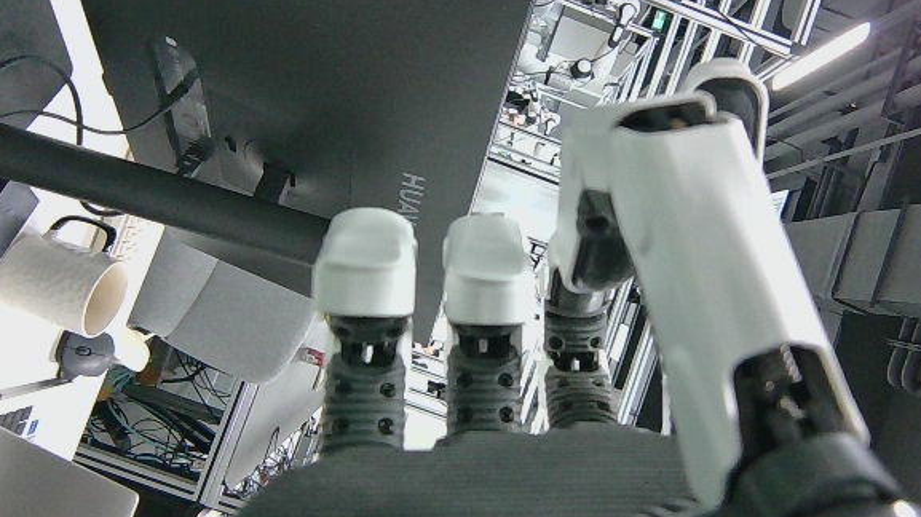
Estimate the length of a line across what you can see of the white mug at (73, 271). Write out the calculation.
Physical size ≈ 12.0 cm
Edges: (11, 244), (125, 294)
Size in pixels = √((125 - 11)² + (294 - 244)²) = 124 px
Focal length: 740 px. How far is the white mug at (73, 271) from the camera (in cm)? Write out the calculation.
Distance from the camera = focal length × physical size / size in pixels = 740 × 12.0 / 124 = 71.6 cm
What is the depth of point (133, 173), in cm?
55.8
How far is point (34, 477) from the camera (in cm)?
68.5
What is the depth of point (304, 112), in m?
0.550
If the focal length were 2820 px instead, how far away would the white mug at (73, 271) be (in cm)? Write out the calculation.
Distance from the camera = focal length × physical size / size in pixels = 2820 × 12.0 / 124 = 272.9 cm
